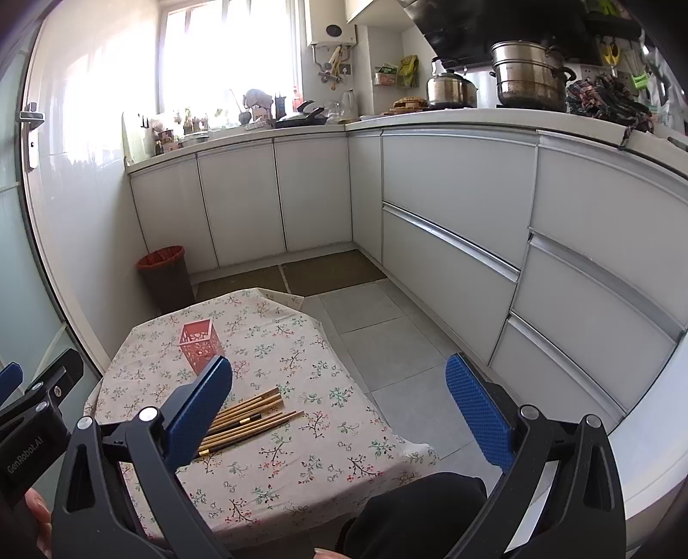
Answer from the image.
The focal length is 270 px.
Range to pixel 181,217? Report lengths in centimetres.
It's 119.1cm away.
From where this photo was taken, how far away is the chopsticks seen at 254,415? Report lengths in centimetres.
Approximately 42.4cm.
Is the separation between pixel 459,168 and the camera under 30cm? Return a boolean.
false
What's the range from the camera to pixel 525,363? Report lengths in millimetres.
Pixel 525,363 sits about 537mm away.
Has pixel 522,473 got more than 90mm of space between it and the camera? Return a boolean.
false
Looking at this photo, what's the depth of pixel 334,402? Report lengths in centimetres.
Pixel 334,402 sits about 45.4cm away.
